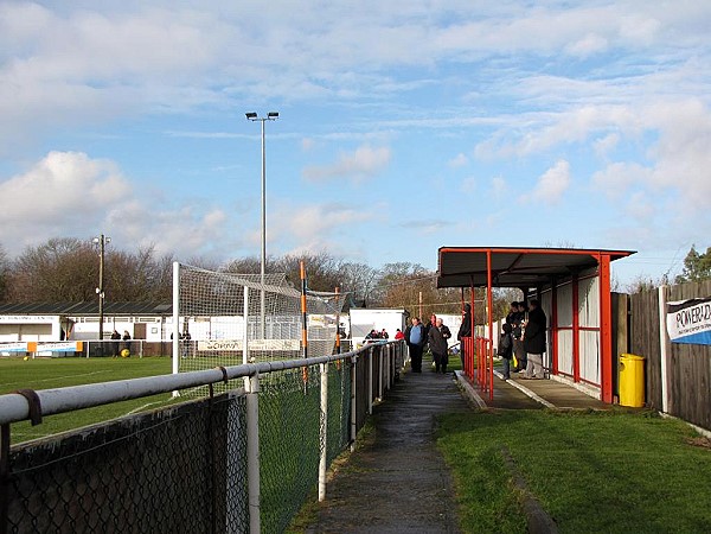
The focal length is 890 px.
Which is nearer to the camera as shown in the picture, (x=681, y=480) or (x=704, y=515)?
(x=704, y=515)

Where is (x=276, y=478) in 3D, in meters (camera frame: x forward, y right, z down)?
(5.60, -0.50, 1.33)

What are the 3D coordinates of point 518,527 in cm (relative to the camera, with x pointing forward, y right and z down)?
(644, 118, 189)

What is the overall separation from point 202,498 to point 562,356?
57.6ft

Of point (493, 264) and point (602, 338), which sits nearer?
point (602, 338)

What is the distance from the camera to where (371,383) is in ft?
47.5

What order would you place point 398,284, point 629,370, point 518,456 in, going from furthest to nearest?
point 398,284, point 629,370, point 518,456

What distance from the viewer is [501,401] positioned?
15000 mm

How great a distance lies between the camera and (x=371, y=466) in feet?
31.0

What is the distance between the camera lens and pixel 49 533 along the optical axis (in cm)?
210

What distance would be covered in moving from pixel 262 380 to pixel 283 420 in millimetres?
476

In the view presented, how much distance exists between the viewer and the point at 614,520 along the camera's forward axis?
617 cm

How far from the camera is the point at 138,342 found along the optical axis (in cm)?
5197

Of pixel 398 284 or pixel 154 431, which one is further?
pixel 398 284

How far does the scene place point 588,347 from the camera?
55.3 feet

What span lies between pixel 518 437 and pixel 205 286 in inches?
346

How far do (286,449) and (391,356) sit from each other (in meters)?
15.7

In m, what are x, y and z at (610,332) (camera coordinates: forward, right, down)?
(14.62, 4.20, 1.08)

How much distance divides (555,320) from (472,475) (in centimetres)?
1310

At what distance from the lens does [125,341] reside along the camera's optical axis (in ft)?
173

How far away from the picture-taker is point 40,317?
64.5m

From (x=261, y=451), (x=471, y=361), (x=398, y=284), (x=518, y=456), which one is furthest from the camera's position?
(x=398, y=284)

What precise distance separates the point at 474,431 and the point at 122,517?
9.37m
